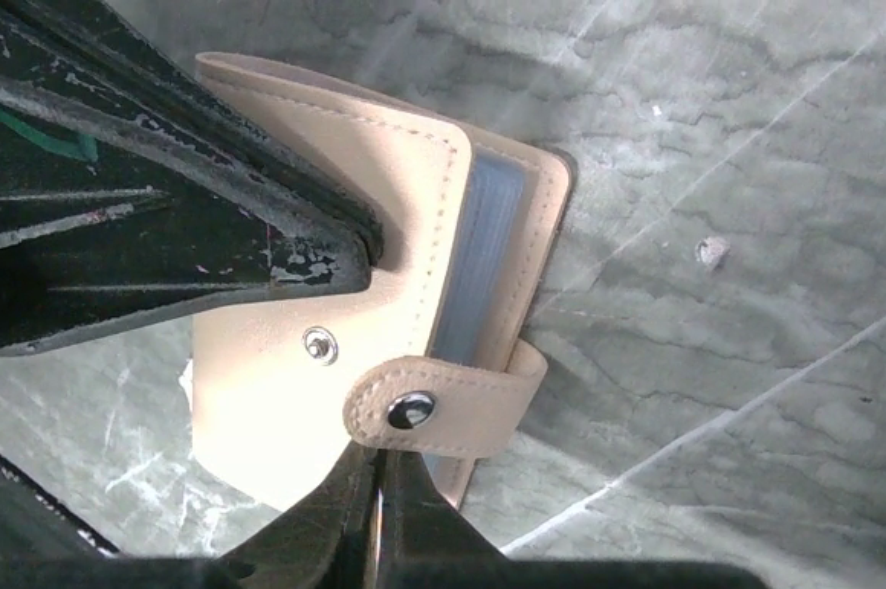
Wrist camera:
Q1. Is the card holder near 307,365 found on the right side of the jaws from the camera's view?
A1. No

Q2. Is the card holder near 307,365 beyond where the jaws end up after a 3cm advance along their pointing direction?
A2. No

